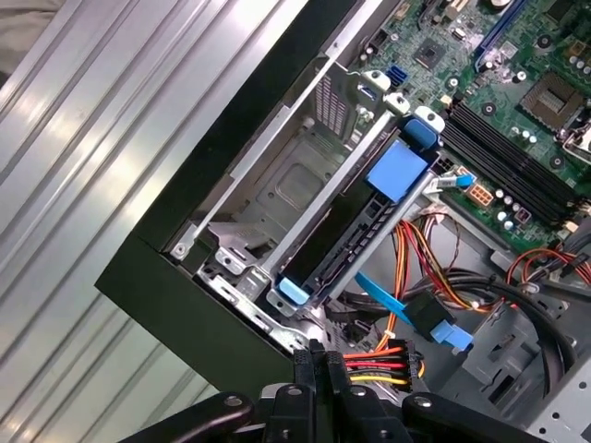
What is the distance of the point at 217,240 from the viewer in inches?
7.75

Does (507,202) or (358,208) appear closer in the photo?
(358,208)

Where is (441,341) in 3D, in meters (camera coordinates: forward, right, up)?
(0.142, 0.057, -0.045)

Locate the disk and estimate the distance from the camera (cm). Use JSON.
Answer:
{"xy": [351, 240], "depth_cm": 19.7}

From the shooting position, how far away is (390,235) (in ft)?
1.13

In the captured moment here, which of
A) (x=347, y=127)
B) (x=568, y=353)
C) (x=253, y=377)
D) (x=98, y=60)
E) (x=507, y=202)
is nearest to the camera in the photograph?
(x=253, y=377)

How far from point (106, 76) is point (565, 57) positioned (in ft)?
1.41

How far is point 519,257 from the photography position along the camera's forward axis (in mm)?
309

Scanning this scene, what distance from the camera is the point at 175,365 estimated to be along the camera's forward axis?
0.37m

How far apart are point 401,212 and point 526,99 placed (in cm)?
21.3

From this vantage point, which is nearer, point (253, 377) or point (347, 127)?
point (253, 377)

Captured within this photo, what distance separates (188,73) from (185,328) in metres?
0.27

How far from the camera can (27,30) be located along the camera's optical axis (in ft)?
1.24

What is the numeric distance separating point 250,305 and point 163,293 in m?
0.04

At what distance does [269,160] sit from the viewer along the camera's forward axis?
1.106 feet

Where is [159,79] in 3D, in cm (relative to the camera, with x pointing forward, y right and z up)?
(36.1, -13.5, 14.6)

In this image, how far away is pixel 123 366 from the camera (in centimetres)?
37.0

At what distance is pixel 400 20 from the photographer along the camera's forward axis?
0.33m
